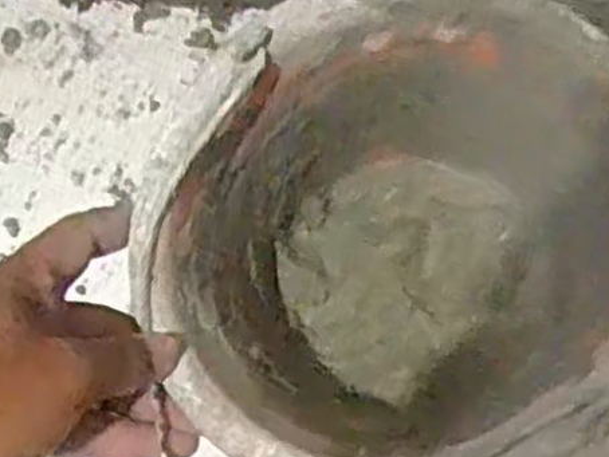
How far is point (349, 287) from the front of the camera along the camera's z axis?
1.938ft

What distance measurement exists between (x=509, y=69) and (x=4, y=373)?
278 mm

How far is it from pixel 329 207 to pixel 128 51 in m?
0.169

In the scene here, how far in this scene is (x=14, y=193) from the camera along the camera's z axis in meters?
0.635

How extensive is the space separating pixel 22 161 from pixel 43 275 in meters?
0.240

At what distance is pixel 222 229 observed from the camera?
510 mm

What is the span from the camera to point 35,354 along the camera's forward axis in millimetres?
370

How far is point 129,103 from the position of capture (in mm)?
642

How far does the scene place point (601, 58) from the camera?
452 millimetres

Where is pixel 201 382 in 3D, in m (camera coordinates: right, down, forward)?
(-0.045, 0.069, 0.439)

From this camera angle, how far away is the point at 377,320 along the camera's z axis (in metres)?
0.583

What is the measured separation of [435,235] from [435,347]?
70mm

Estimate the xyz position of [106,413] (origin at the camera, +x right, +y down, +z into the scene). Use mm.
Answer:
(-85, 81, 436)

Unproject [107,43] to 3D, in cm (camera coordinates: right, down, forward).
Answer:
(-12.5, -11.9, 64.9)

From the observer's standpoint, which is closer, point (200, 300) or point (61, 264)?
point (61, 264)

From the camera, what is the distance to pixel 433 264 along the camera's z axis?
1.918 ft

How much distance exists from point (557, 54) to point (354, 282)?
0.645 ft

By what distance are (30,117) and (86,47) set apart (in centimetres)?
5.7

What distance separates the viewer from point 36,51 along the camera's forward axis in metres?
0.650
